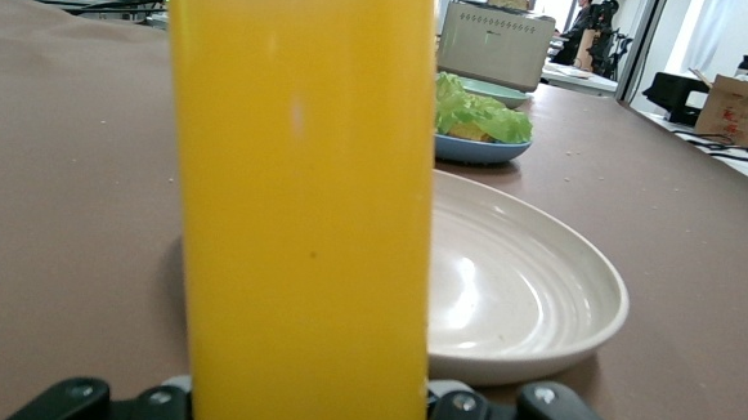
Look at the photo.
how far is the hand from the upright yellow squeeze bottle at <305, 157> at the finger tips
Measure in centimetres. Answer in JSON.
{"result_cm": 10.7}
